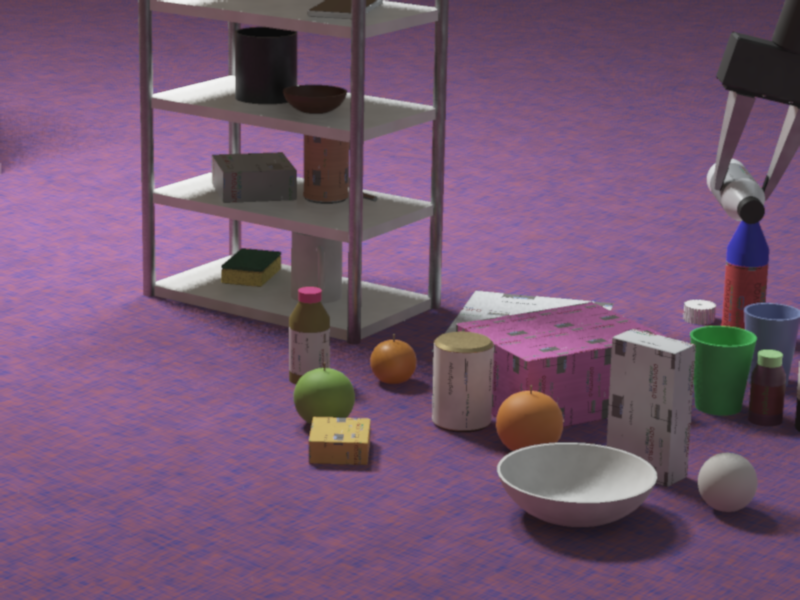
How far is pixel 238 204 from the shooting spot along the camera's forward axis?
303.6cm

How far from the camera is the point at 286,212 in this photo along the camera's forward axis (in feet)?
9.84

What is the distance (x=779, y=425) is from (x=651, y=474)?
0.35 metres

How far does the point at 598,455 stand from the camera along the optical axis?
2.44m

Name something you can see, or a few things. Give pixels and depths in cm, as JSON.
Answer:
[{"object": "bottle", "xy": [745, 273], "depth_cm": 294.7}, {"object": "ball", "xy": [727, 482], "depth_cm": 235.6}]

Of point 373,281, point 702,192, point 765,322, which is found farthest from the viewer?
point 702,192

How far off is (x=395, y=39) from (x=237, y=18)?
2.31 meters

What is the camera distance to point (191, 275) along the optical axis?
3186mm

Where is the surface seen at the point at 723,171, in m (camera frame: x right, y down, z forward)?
(0.378, -0.150, 2.467)

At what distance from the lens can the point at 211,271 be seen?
320.8 centimetres

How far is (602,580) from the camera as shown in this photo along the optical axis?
221.0 centimetres

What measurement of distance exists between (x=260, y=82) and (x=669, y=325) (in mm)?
683

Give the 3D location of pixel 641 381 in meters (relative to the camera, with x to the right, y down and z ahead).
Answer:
(0.280, 0.095, 2.450)

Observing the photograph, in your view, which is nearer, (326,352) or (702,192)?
(326,352)

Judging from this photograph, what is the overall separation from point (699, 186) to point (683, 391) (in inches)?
57.13

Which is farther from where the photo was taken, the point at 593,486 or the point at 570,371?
the point at 570,371

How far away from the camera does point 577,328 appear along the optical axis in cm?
271.5

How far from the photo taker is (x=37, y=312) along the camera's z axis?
3.05 meters
